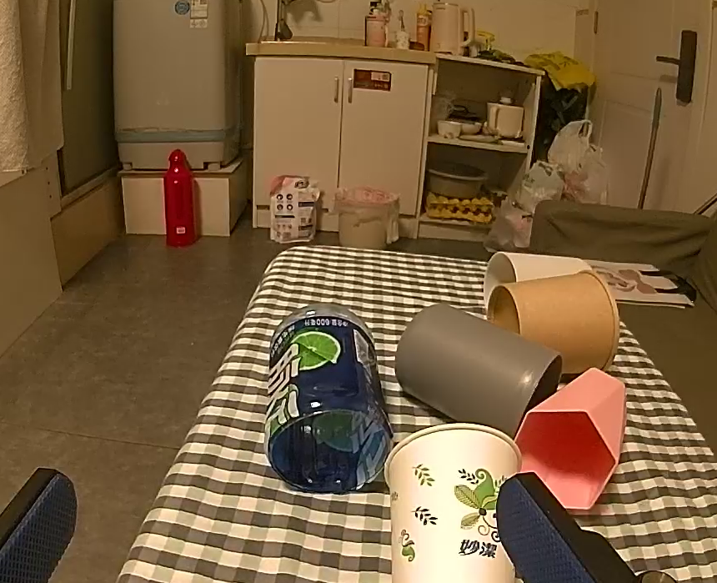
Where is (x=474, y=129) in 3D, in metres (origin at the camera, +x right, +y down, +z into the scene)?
(0.530, -0.719, 2.176)

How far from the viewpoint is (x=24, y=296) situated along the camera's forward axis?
4.178 feet

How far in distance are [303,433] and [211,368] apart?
105.9 cm

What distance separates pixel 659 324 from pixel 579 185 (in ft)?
3.949

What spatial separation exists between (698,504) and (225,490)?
12.30 inches

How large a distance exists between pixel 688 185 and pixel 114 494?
1834 millimetres

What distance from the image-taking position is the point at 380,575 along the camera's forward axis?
224 millimetres

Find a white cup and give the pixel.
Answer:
(533,265)

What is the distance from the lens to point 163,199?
1.980 meters

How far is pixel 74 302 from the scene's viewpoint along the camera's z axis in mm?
1474

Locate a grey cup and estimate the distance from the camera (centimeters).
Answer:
(474, 362), 31.5 centimeters

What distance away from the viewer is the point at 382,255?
617 millimetres

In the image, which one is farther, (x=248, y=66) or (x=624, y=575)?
(x=248, y=66)

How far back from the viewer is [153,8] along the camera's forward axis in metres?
1.645

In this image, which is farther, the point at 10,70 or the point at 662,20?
the point at 662,20

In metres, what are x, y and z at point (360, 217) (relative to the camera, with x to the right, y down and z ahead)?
(0.010, -0.268, 1.851)

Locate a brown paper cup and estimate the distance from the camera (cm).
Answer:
(558,317), 36.9 cm

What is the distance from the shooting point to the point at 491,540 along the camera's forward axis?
18.9 cm

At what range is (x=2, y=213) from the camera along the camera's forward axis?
1129 millimetres

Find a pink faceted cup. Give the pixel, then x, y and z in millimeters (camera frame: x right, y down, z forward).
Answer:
(574, 445), at (137, 92, 290)

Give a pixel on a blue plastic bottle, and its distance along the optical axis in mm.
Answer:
(323, 400), 254 mm

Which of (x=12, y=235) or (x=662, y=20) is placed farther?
(x=662, y=20)
